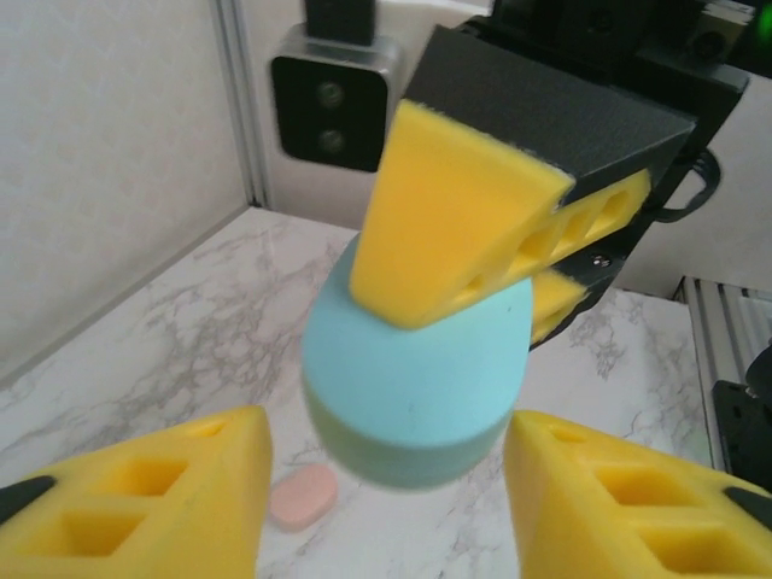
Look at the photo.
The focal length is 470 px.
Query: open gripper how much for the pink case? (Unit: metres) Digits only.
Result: 0.063
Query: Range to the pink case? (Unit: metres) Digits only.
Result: 0.404
